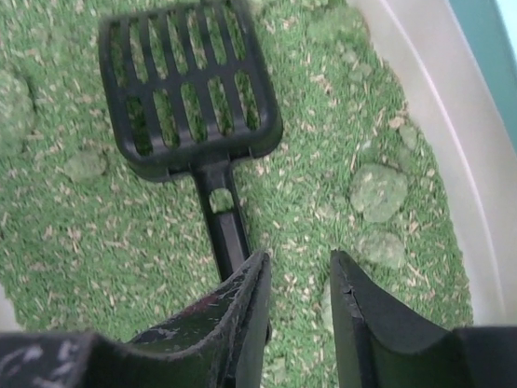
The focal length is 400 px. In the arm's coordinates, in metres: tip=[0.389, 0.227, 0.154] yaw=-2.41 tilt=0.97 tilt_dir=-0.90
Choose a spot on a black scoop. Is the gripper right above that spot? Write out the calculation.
Black scoop: at (187, 82)
Where the gripper would land: (289, 250)
Error right in the image ≈ -0.062 m
Error up in the image ≈ 0.099 m
Image right, in the arm's axes = (cos(yaw), sin(yaw)) = (cos(-2.41), sin(-2.41)) = (-0.744, -0.668)
Image up, in the arm's axes = (-sin(yaw), cos(yaw)) = (0.668, -0.744)
Move = error right * image right + error up * image up = -0.062 * (-0.744, -0.668) + 0.099 * (0.668, -0.744) = (0.112, -0.032) m
Target = tip + move = (0.389, 0.227) + (0.112, -0.032) = (0.501, 0.195) m
Distance to move = sqrt(0.112^2 + (-0.032)^2) = 0.116 m
Lined up (within 0.02 m)? 0.116 >= 0.02, so no
